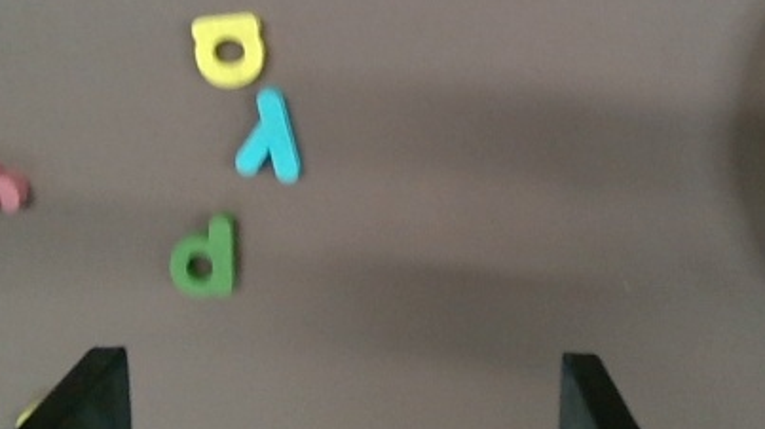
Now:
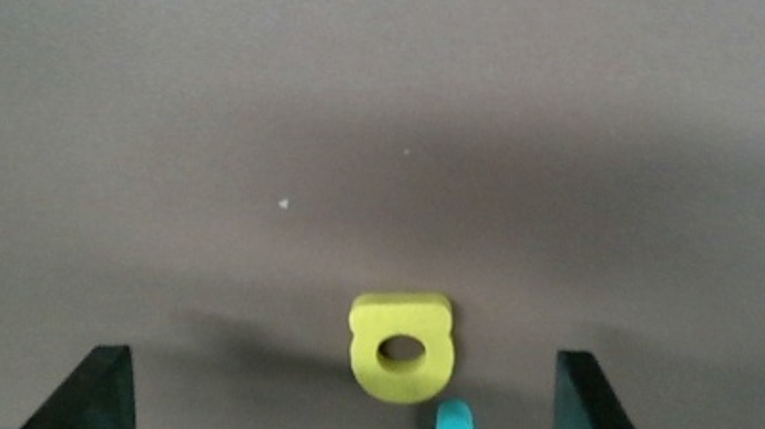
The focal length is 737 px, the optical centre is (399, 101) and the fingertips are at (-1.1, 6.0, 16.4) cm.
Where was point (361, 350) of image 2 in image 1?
[202, 51]
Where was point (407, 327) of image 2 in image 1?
[230, 33]
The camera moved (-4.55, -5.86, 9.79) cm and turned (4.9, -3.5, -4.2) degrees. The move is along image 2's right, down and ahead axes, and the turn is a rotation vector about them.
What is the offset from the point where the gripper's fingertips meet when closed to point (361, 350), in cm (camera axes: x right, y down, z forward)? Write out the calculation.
In image 1: (202, 51)
Lens distortion: small
With the camera's turn undone = (202, 51) rotated by (-4.9, 3.5, 4.2) degrees = (252, 102)
Parallax in y = 102 - 350 = -248 px
Pixels from centre = 102 - 101 = 1 px
Depth = (focal length * move down - pixels from centre * move ahead) / parallax = (737 * (-5.86) - 1 * 9.79) / (-248) = (-4318.82 - 9.79) / (-248) = -4328.61 / (-248) = 17.5 cm
Right of the camera = (x - centre x) * depth / focal length = (361 - 399) * 17.5 / 737 = -0.9 cm
Down from the camera = (y - centre y) * depth / focal length = (350 - 101) * 17.5 / 737 = 5.9 cm
From the fingertips = (right, down, depth) - fingertips = (-0.9, 5.9, 17.5) - (-1.1, 6.0, 16.4) = (0.2, -0.1, 1.1) cm
Is that point where the fingertips would close? maybe
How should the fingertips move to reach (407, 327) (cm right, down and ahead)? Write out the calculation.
In image 1: (230, 33)
Lens distortion: small
With the camera's turn undone = (230, 33) rotated by (-4.9, 3.5, 4.2) degrees = (281, 86)
Parallax in y = 86 - 327 = -241 px
Pixels from centre = 86 - 101 = -15 px
Depth = (focal length * move down - pixels from centre * move ahead) / parallax = (737 * (-5.86) - (-15) * 9.79) / (-241) = (-4318.82 - (-146.85)) / (-241) = -4171.97 / (-241) = 17.3 cm
Right of the camera = (x - centre x) * depth / focal length = (407 - 399) * 17.3 / 737 = 0.2 cm
Down from the camera = (y - centre y) * depth / focal length = (327 - 101) * 17.3 / 737 = 5.3 cm
From the fingertips = (right, down, depth) - fingertips = (0.2, 5.3, 17.3) - (-1.1, 6.0, 16.4) = (1.3, -0.7, 0.9) cm
Is that point where the fingertips would close? maybe
